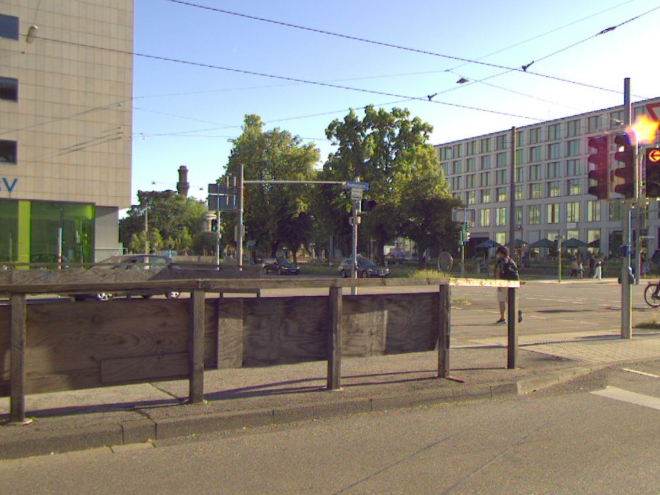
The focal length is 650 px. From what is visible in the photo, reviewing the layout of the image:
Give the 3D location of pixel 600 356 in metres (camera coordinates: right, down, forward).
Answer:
(3.72, 1.44, 8.97)

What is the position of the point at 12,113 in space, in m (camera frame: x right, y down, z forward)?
(-17.50, -7.10, 36.03)

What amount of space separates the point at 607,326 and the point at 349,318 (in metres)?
8.10

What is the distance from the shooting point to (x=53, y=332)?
17.1 ft

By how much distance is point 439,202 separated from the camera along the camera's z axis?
58.6 meters

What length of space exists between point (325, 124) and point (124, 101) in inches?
1240

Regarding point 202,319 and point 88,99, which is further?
point 88,99

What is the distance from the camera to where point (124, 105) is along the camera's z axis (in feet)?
128

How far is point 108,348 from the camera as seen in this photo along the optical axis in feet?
17.7

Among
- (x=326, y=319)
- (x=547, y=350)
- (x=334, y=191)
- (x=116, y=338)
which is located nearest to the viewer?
(x=116, y=338)

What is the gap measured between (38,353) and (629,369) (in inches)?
274

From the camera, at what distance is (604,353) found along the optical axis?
9.26m

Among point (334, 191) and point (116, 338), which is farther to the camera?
point (334, 191)

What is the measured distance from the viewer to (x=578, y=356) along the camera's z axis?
8940 millimetres

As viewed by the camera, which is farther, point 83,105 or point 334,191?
point 334,191

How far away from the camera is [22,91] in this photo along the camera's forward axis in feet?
119

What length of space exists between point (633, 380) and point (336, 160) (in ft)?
197

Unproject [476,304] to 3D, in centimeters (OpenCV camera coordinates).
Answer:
(408, 153, 1822)

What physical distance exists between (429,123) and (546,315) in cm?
5430

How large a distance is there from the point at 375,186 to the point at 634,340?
53.0 metres

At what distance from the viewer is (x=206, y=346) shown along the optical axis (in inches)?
230

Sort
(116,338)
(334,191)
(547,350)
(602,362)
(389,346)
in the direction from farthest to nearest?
(334,191), (547,350), (602,362), (389,346), (116,338)

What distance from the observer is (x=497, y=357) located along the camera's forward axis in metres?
8.56
